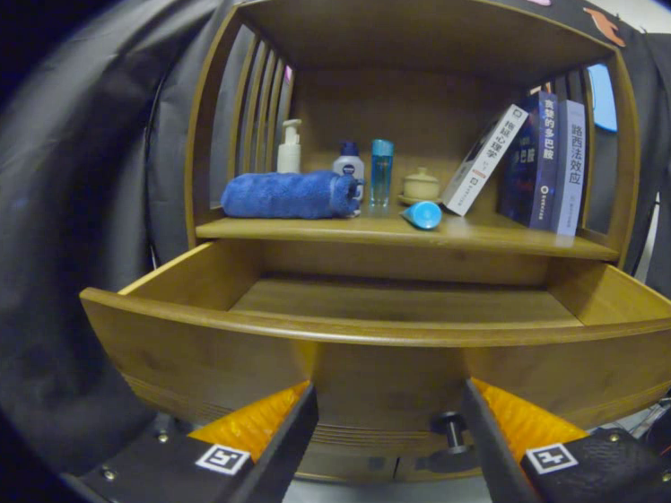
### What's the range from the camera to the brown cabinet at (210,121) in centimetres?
29.9

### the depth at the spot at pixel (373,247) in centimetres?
43.2

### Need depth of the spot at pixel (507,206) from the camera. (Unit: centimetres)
48.9

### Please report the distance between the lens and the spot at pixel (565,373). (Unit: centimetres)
11.5

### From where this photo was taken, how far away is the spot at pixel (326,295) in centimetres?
39.9

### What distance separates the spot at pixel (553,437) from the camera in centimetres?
5.9

